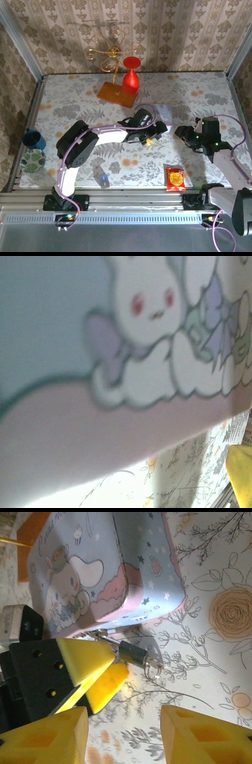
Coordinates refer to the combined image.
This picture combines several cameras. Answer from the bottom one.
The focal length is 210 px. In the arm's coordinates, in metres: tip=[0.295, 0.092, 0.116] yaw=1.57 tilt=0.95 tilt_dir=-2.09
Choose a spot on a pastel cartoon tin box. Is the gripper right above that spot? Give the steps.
Pastel cartoon tin box: at (104, 570)
Spot straight below the gripper: (226, 679)
Gap right in the image ≈ -0.050 m
Gap up in the image ≈ 0.083 m
Image right, in the arm's axes = (cos(yaw), sin(yaw)) = (cos(1.57), sin(1.57)) = (0.001, 1.000)
Image up, in the arm's axes = (-sin(yaw), cos(yaw)) = (-1.000, 0.001)
Move = gap right × image right + gap up × image up = -0.050 × (0.001, 1.000) + 0.083 × (-1.000, 0.001) = (-0.083, -0.050) m
Target = tip + move = (0.295, 0.092) + (-0.083, -0.050) = (0.212, 0.042) m
Length of the move = √((-0.083)² + (-0.050)²) = 0.097 m
Lined up (within 0.02 m)? 0.097 ≥ 0.02, so no
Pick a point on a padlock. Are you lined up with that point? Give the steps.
Padlock: at (133, 652)
Spot straight below the gripper: (226, 679)
Gap right in the image ≈ -0.079 m
Gap up in the image ≈ 0.018 m
Image right, in the arm's axes = (cos(yaw), sin(yaw)) = (cos(1.57), sin(1.57)) = (0.001, 1.000)
Image up, in the arm's axes = (-sin(yaw), cos(yaw)) = (-1.000, 0.001)
Move = gap right × image right + gap up × image up = -0.079 × (0.001, 1.000) + 0.018 × (-1.000, 0.001) = (-0.018, -0.079) m
Target = tip + move = (0.295, 0.092) + (-0.018, -0.079) = (0.277, 0.013) m
Length of the move = √((-0.018)² + (-0.079)²) = 0.081 m
Lined up (within 0.02 m)? 0.081 ≥ 0.02, so no
